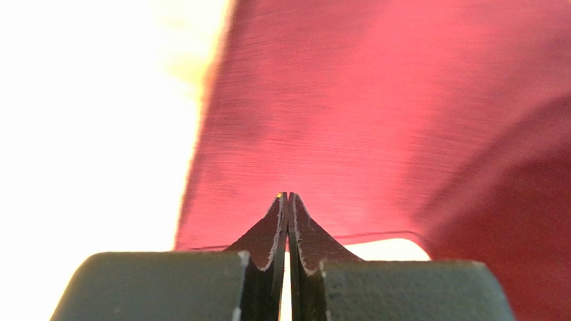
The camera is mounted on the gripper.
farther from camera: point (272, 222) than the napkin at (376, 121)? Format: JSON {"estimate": false}
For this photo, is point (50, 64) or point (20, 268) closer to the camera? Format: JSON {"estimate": "point (50, 64)"}
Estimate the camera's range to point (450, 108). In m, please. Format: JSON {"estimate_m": 0.196}
